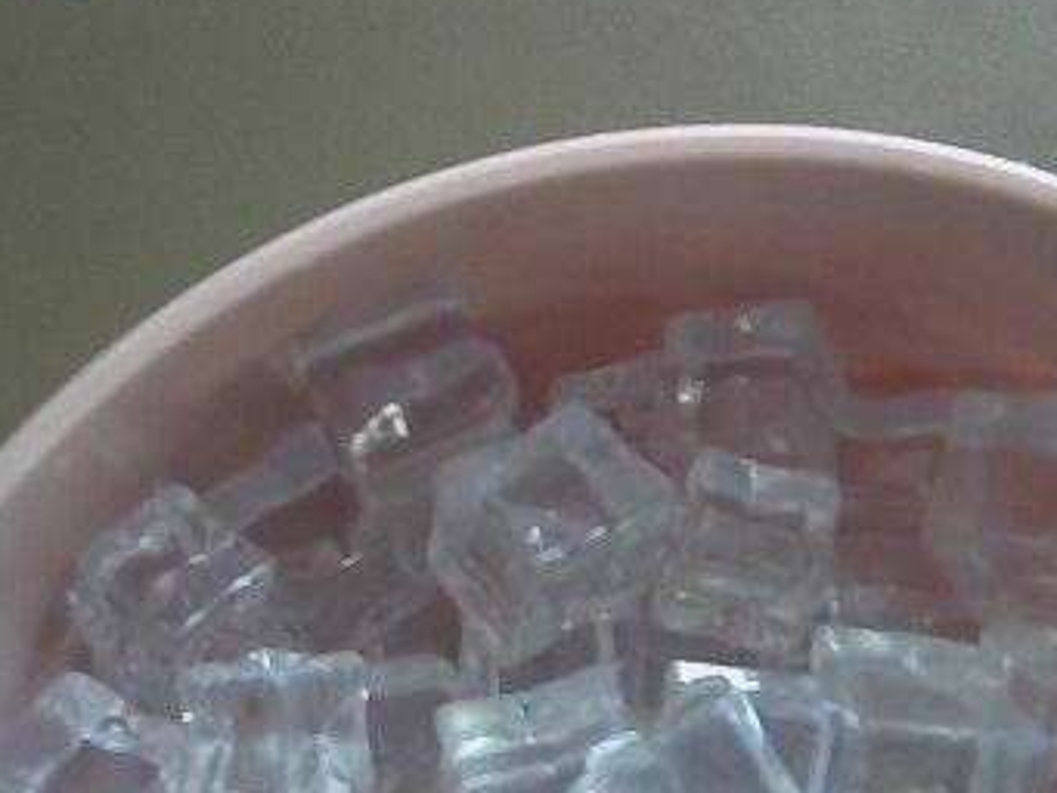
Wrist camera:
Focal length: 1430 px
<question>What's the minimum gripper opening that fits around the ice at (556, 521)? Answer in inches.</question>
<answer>1.2 inches</answer>
